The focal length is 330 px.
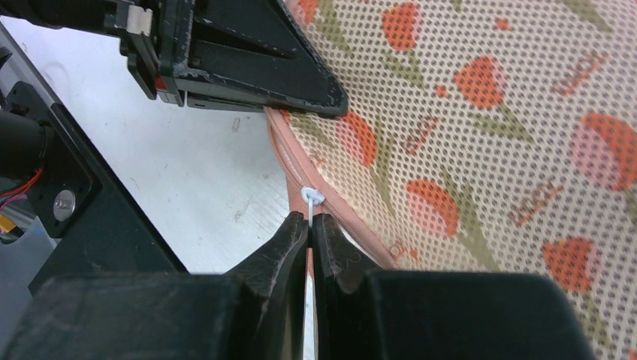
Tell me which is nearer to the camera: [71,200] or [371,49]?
[371,49]

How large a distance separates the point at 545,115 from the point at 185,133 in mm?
248

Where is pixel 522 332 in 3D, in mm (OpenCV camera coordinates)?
(19, 14, 30)

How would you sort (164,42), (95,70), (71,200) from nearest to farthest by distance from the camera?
1. (164,42)
2. (71,200)
3. (95,70)

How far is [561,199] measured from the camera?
13.0 centimetres

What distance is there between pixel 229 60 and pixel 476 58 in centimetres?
11.1

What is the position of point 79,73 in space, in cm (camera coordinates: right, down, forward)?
(-25.4, -11.4, 34.5)

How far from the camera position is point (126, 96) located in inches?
12.19

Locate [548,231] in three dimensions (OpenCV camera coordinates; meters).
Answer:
(0.095, 0.021, 0.131)

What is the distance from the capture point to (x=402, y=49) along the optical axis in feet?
0.51

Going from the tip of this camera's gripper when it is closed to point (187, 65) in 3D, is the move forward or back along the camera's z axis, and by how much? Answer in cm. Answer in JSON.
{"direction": "back", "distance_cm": 2.2}

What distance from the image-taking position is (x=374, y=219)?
0.15 m

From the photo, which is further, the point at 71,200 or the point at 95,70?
the point at 95,70

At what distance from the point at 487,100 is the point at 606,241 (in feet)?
0.23

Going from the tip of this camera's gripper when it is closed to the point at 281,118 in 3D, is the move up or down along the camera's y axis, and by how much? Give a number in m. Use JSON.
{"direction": "up", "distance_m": 0.048}

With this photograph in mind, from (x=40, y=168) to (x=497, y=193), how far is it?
1.284 feet

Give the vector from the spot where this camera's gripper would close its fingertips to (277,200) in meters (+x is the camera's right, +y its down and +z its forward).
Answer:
(-0.024, -0.003, 0.080)

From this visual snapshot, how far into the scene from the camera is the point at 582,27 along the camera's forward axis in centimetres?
13.9

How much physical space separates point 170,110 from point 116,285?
0.929ft

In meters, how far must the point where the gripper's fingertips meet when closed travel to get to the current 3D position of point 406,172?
0.05

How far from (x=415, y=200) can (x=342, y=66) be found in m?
0.08

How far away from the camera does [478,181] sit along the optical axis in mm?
141

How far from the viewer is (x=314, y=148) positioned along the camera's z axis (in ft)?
0.52

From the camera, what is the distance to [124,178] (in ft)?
0.95

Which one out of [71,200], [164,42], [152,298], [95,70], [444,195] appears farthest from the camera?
[95,70]

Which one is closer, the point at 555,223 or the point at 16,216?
the point at 555,223

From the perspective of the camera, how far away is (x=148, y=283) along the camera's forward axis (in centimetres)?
3.3
